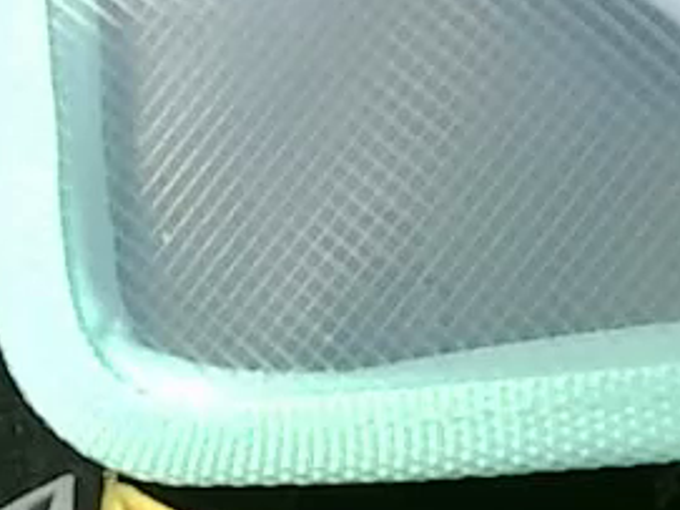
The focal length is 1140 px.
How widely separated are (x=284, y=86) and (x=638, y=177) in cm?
4.0

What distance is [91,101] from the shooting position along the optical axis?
127mm

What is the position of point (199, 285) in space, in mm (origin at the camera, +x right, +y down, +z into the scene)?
(-16, 3, 128)

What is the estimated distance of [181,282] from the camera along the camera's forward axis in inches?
5.03

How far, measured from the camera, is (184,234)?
12.8 centimetres

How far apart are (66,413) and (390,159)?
46mm

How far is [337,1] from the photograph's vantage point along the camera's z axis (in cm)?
13.4

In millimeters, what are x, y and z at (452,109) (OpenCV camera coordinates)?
(12, -16, 133)

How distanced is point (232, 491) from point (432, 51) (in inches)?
2.14

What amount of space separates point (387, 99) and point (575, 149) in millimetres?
21

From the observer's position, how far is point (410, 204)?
131 mm

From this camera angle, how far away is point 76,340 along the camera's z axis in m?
0.114

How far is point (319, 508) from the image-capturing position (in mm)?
130

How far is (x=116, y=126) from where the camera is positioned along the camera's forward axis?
12.9cm

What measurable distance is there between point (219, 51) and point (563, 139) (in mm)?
39

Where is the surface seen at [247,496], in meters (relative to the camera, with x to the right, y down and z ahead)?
(-0.010, 0.027, 0.129)

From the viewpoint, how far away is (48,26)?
0.389 ft
